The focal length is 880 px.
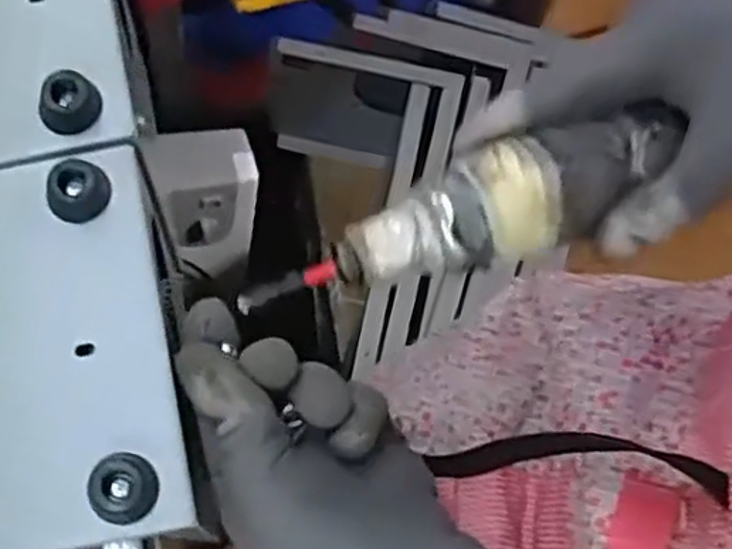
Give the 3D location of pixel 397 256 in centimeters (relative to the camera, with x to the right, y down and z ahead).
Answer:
(1.0, -0.6, 32.2)

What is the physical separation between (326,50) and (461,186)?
1.443 ft

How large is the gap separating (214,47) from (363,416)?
58.0 centimetres

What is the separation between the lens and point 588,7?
0.840 m

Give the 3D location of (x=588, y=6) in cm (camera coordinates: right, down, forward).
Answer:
(19.0, -23.1, 84.0)

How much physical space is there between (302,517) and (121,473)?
67 mm

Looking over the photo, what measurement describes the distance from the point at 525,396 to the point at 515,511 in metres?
0.058

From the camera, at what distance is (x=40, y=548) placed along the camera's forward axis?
0.295m

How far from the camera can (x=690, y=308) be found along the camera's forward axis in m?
0.412

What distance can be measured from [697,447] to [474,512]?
93 millimetres

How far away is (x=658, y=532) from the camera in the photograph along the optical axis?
343 mm

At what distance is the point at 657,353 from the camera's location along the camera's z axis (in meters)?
0.399

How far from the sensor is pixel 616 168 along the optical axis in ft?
1.080

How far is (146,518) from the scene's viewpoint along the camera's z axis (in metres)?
0.300

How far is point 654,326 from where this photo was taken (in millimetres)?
402

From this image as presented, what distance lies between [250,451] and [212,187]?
37.7cm

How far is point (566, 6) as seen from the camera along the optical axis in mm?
840

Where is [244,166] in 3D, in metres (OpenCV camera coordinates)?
(-0.093, -0.079, 0.663)
